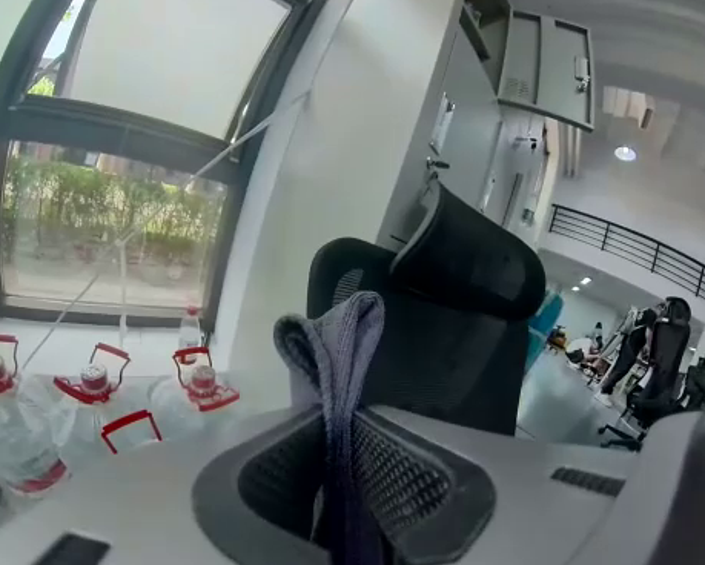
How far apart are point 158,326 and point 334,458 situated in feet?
3.418

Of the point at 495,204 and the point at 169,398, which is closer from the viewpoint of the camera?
the point at 169,398

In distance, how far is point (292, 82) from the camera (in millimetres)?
672

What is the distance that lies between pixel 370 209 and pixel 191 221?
2.684ft

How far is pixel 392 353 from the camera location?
0.329m

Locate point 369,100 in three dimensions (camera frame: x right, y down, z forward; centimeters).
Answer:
(3.7, -35.1, 38.8)

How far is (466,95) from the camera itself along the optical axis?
14.98 inches

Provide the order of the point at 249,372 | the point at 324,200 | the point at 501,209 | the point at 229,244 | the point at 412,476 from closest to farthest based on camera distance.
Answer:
the point at 412,476
the point at 324,200
the point at 249,372
the point at 501,209
the point at 229,244

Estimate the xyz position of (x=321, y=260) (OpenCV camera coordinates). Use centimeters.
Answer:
(-3.7, -2.7, 27.9)

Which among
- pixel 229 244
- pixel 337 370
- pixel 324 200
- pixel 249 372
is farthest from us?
pixel 229 244

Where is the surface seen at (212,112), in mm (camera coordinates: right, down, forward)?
(-540, -683, 720)

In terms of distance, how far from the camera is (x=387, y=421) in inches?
3.52

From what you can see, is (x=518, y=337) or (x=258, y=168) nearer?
(x=518, y=337)

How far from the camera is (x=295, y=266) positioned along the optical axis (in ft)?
1.612

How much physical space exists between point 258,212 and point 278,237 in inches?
7.26

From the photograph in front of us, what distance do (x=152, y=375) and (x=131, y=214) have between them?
588 millimetres

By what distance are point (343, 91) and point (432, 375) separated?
2.018ft

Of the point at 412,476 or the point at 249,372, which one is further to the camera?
the point at 249,372

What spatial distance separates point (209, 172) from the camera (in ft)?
2.406

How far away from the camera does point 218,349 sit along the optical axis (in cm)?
81.7

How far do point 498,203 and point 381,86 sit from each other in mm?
531

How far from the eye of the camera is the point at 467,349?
410 millimetres

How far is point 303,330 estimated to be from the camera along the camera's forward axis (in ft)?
0.362
